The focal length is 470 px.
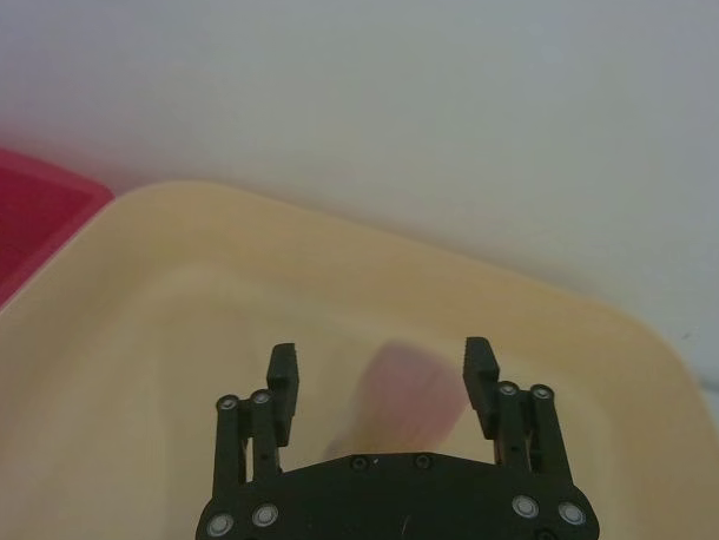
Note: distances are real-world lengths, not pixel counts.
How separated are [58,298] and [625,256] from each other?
30.1 centimetres

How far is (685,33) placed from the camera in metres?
0.185

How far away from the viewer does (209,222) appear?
0.293 meters

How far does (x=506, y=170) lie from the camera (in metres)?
0.242

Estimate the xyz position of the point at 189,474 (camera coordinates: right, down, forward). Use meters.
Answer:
(-0.089, 0.106, 0.240)

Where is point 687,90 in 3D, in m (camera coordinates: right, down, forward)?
(0.143, -0.078, 0.198)

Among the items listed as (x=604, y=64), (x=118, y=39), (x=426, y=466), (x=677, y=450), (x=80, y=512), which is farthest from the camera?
(x=677, y=450)

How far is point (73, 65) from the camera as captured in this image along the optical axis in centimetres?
25.9

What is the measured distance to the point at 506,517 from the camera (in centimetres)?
9.9

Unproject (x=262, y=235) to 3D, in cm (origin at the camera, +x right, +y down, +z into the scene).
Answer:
(-5.9, -2.1, 28.2)

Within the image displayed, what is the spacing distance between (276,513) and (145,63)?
240 mm

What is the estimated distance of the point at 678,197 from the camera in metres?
0.232

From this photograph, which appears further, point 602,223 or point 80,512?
point 602,223

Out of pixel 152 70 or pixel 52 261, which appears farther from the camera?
pixel 152 70

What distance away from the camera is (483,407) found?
14.9cm

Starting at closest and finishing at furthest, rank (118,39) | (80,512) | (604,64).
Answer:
(604,64) < (80,512) < (118,39)

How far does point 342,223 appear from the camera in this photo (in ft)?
0.854

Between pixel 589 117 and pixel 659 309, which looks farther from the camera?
pixel 659 309

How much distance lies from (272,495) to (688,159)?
0.769 feet

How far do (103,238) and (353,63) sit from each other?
0.525ft

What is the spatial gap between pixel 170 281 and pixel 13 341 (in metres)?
0.111

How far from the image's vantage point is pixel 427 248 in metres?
0.258

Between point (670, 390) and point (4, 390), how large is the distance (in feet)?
1.137
